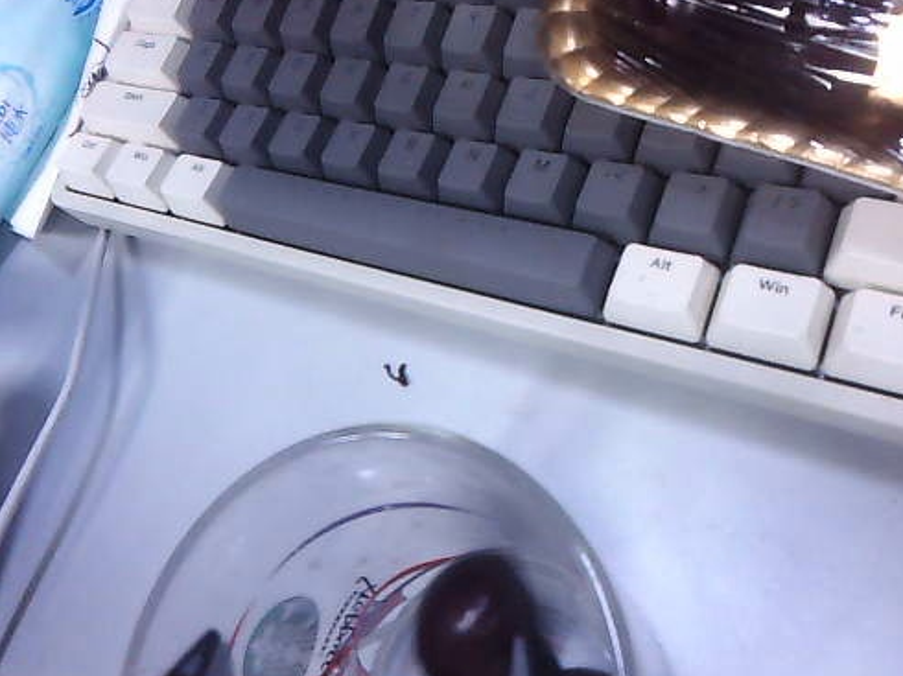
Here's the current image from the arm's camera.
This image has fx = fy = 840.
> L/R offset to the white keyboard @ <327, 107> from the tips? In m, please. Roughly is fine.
left 0.03 metres
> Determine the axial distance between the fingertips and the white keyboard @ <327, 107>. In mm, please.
172 millimetres
